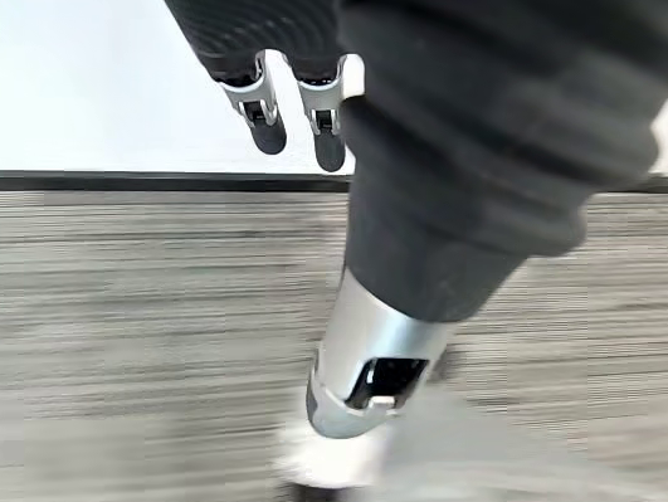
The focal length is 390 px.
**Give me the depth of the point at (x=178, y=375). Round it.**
The depth is 57 cm.

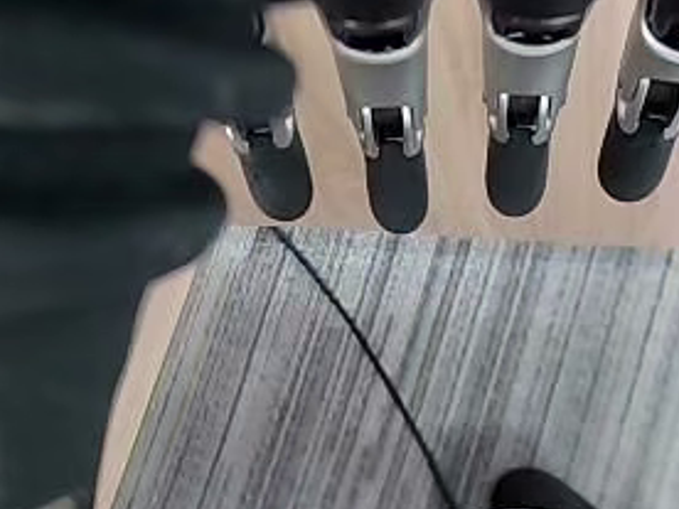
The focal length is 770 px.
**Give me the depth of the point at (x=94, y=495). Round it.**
The depth is 8 cm.

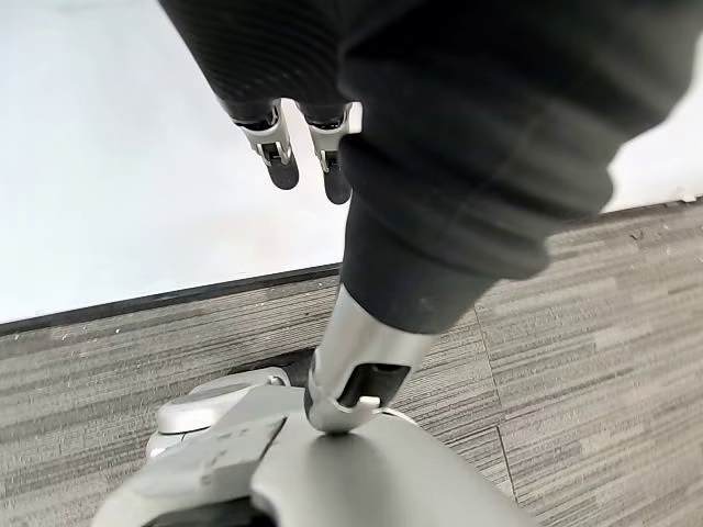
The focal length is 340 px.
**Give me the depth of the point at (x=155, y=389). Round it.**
The depth is 50 cm.

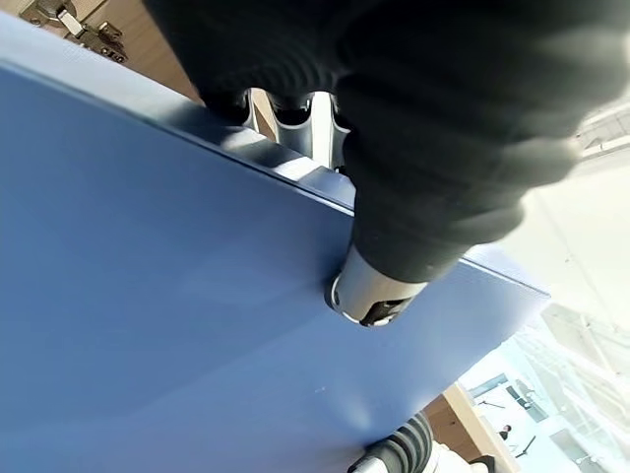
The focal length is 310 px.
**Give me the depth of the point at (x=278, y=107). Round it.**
The depth is 12 cm.

